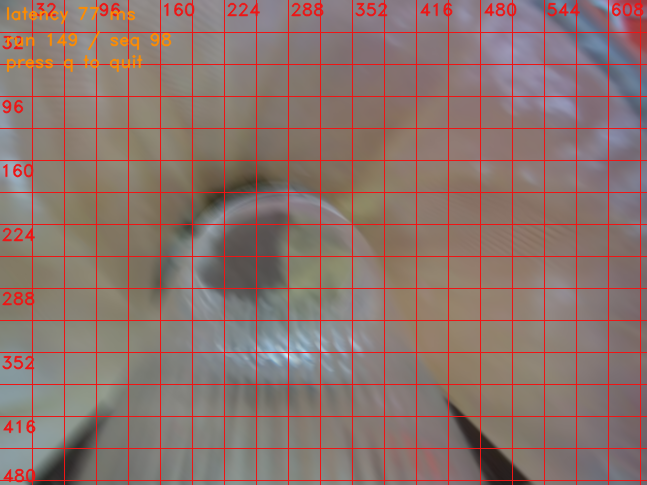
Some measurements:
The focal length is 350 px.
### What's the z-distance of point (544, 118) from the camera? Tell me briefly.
Its depth is about 13.6 cm.

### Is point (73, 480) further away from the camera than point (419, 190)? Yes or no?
No

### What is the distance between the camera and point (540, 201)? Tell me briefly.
15.1 cm from the camera.

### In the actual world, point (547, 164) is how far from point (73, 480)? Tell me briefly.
I'd say 16.9 cm.

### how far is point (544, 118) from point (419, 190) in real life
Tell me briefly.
Approximately 7.5 cm.

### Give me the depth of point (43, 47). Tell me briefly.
Point (43, 47) sits about 9.7 cm away.

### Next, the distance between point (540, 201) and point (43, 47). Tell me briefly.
Around 18.6 cm.

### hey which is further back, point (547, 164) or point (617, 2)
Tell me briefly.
Point (617, 2) sits farther back.

